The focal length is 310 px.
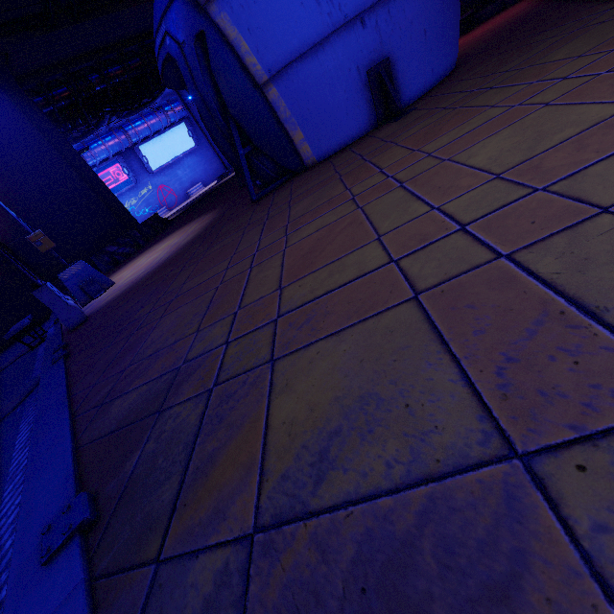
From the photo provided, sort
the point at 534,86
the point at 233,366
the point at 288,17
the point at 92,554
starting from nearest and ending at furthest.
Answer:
1. the point at 92,554
2. the point at 233,366
3. the point at 534,86
4. the point at 288,17

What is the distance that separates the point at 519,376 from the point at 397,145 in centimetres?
413

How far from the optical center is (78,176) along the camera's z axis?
15266 millimetres

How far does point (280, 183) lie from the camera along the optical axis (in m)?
7.05

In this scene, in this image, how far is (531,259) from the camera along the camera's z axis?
138 cm

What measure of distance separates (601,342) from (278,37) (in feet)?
21.6

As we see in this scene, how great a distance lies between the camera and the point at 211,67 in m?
5.88

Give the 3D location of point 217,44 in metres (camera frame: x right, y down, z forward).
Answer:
(-1.65, -4.82, 5.64)

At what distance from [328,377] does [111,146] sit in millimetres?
38446

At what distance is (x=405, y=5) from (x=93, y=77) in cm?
2150

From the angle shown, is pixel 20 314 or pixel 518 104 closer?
pixel 518 104

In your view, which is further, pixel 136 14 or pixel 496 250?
pixel 136 14

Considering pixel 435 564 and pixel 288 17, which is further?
pixel 288 17

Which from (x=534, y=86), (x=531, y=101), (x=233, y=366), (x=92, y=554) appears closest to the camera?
(x=92, y=554)

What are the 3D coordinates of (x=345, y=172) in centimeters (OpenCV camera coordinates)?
(59, -204, 464)

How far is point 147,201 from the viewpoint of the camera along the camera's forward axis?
3594 cm

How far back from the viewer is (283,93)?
226 inches

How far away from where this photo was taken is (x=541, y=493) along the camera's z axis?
0.76 metres

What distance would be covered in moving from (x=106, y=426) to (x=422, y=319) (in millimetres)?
2338

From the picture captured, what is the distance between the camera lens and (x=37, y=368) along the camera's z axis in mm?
5789

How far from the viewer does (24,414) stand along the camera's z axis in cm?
395

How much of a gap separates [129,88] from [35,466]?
1027 inches

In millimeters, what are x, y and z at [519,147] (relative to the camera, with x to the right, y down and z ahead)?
(1587, -1193, 2293)
